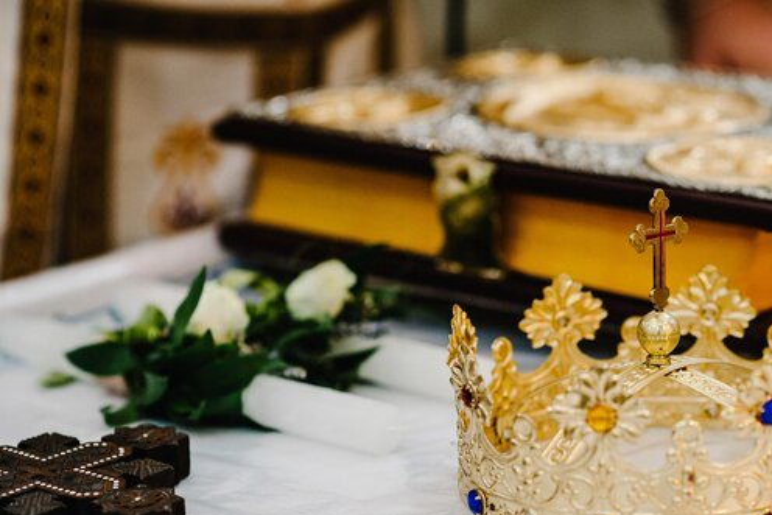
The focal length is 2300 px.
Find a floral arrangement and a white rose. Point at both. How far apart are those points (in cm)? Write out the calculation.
Floral arrangement: at (235, 344), depth ~ 111.6 cm
White rose: at (319, 291), depth ~ 115.8 cm
Difference across the image ~ 4.6 cm
Depth difference = 115.8 - 111.6 = 4.2 cm
Distance = sqrt(difference across the image**2 + depth difference**2) = sqrt(4.6**2 + 4.2**2) = 6.2 cm
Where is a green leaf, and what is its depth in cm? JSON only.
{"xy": [189, 307], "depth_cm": 111.9}
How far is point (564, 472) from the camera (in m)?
0.972
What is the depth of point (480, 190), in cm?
122.4
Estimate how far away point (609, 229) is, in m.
1.199
